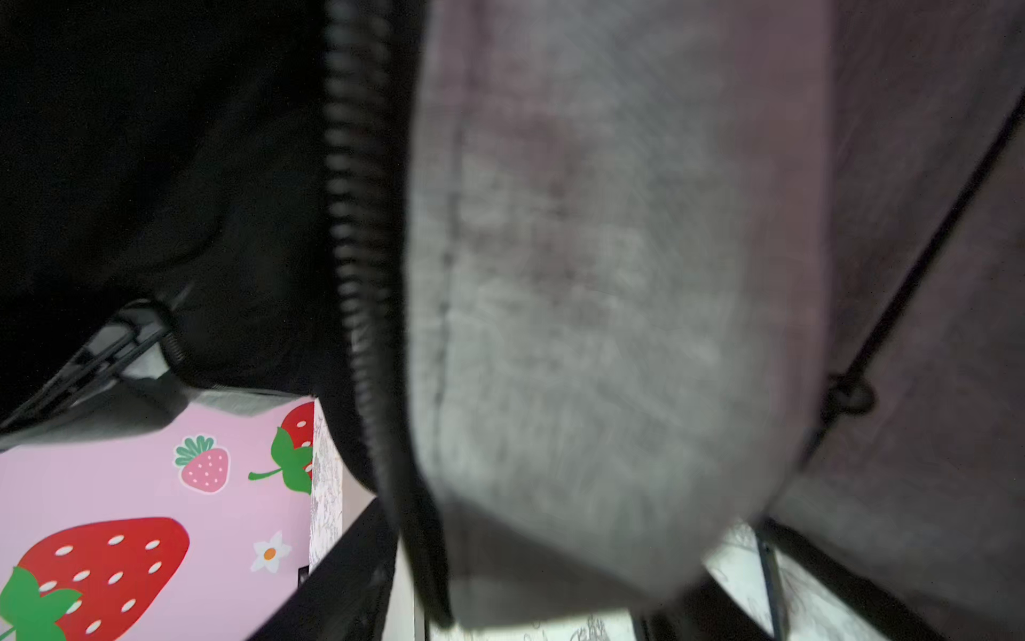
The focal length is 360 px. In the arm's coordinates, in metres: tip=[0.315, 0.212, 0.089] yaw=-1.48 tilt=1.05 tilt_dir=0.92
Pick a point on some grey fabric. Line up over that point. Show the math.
Grey fabric: at (905, 497)
Where the gripper would land: (622, 487)
Gap right in the image ≈ 0.068 m
Gap up in the image ≈ 0.012 m (measured in the arm's xy plane; from this camera angle, the point appears below the landing spot)
Image right, in the arm's axes = (cos(yaw), sin(yaw)) = (cos(-1.48), sin(-1.48)) = (0.091, -0.996)
Image up, in the arm's axes = (-sin(yaw), cos(yaw)) = (0.996, 0.091)
Move = gap right × image right + gap up × image up = 0.068 × (0.091, -0.996) + 0.012 × (0.996, 0.091) = (0.018, -0.067) m
Target = tip + move = (0.315, 0.212) + (0.018, -0.067) = (0.333, 0.145) m
Length of the move = √(0.018² + (-0.067)²) = 0.069 m
Lined up already (within 0.02 m)? 0.069 ≥ 0.02, so no
